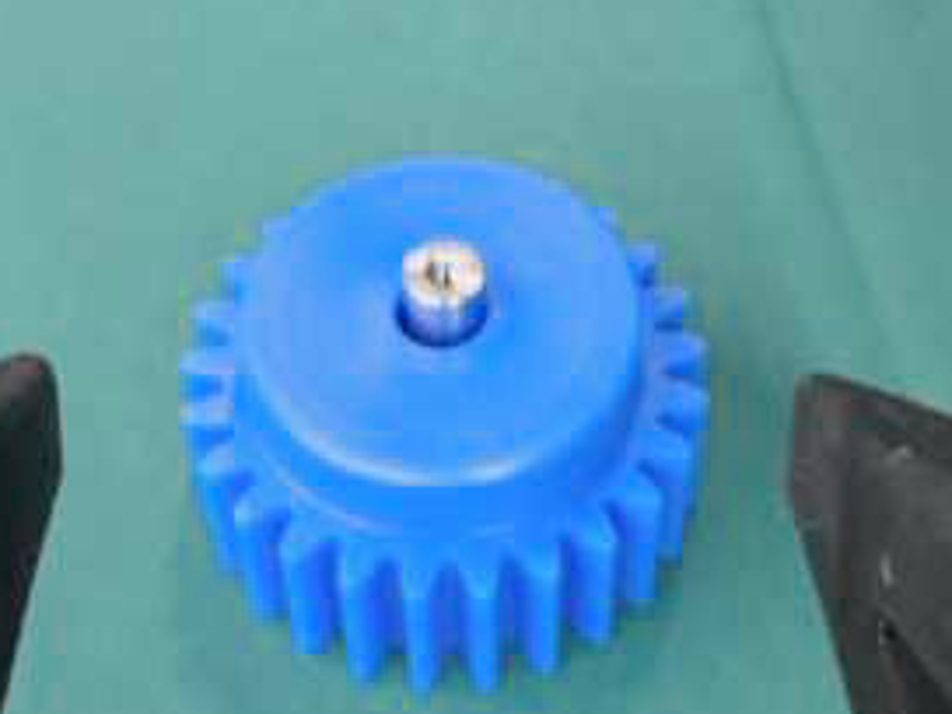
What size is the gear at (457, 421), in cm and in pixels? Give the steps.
Real size ~ 7.7 cm
Edges: (191, 435), (708, 408)
Apparent size = sqrt((708 - 191)**2 + (435 - 408)**2) = 518 px
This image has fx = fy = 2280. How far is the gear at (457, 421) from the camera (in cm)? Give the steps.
Distance = focal length * real size / apparent size = 2280 * 7.7 / 518 = 33.9 cm
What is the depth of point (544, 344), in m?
0.326
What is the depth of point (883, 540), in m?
0.143
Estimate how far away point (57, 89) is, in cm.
41.5
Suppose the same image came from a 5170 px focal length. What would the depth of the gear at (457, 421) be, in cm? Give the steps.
Distance = focal length * real size / apparent size = 5170 * 7.7 / 518 = 76.9 cm
